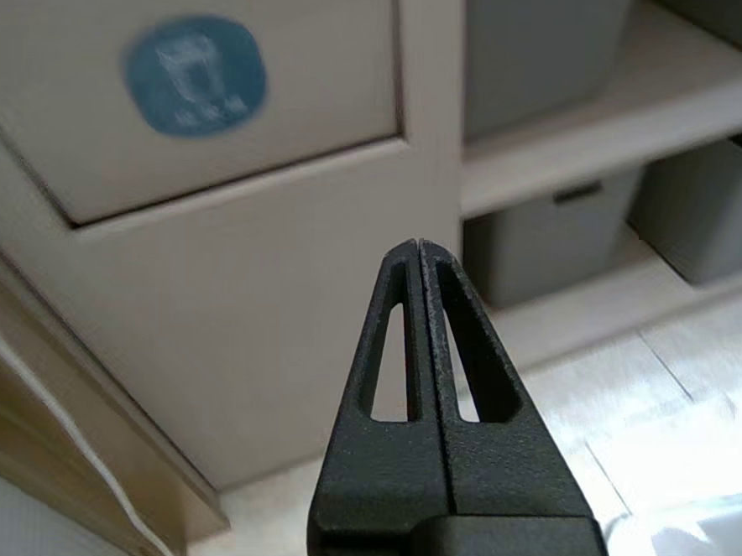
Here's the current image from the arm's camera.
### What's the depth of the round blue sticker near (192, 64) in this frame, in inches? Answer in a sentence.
Relative to the camera, the round blue sticker near (192, 64) sits at a depth of 15.6 in.

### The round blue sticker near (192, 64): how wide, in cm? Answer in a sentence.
In reality, the round blue sticker near (192, 64) is 9.8 cm wide.

